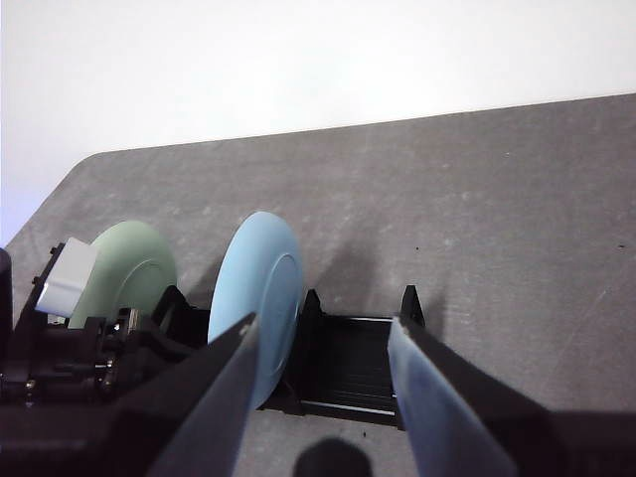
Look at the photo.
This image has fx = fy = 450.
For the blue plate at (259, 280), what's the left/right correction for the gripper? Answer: Left by 2.1in
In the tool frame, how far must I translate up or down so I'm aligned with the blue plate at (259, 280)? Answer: Down by 3.5in
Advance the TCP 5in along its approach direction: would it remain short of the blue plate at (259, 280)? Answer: Yes
